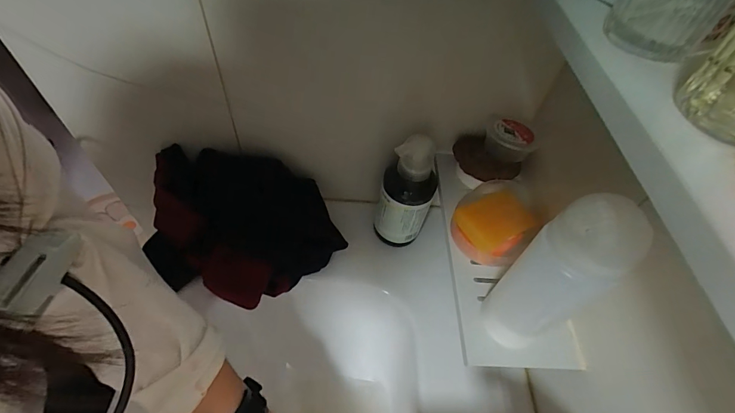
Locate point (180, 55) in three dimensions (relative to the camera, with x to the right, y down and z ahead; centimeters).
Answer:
(-20.9, -16.9, 40.1)

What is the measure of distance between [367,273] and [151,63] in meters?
0.381

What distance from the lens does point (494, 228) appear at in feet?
1.314

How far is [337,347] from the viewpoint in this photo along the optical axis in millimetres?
529

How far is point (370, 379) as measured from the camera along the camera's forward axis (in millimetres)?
535

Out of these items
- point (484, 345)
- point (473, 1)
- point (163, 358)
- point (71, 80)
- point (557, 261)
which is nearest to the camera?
point (557, 261)

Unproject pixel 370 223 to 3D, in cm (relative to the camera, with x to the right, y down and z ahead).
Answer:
(0.4, 2.7, 57.9)

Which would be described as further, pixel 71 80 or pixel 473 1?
pixel 71 80

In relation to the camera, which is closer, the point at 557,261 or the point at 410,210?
the point at 557,261

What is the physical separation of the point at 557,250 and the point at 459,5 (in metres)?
0.279

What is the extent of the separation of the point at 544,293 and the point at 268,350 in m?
0.363

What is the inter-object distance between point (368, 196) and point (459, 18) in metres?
0.289

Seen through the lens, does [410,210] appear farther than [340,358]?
No

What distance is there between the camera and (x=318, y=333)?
1.720 feet

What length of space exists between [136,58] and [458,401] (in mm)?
555

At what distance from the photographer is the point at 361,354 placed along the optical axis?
0.531 m

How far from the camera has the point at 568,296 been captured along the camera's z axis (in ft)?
0.888

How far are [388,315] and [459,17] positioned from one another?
0.391m

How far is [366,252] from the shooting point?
0.550 m

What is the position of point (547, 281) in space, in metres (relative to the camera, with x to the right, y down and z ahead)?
(0.140, 0.058, 0.277)

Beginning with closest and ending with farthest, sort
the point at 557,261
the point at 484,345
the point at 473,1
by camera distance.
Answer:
the point at 557,261, the point at 484,345, the point at 473,1

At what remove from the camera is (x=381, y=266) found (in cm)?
53.8

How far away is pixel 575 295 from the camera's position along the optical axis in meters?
0.268
